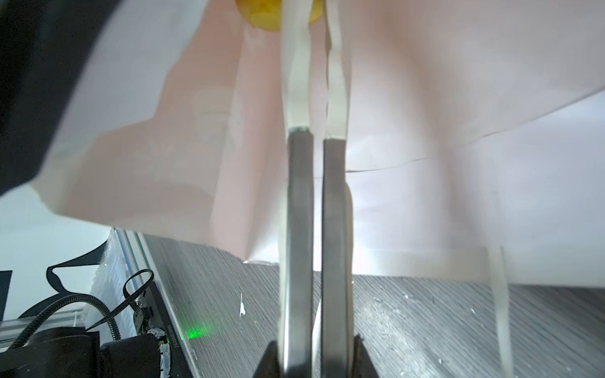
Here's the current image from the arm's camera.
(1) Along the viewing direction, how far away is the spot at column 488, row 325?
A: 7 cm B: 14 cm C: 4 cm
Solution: B
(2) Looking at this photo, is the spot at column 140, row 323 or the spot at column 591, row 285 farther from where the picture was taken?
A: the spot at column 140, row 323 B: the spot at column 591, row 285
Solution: A
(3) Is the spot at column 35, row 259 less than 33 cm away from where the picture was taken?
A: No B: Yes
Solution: A
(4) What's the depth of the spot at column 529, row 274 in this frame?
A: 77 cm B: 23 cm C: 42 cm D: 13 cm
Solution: D
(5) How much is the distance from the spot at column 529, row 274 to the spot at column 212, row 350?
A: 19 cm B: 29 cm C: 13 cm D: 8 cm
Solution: B
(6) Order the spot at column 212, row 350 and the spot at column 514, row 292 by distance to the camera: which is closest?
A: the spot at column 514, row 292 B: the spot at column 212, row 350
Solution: A
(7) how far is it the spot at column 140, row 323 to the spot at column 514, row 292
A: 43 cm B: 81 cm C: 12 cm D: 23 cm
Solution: A
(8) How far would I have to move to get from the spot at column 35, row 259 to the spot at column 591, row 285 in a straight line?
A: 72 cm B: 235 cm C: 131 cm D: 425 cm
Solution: A
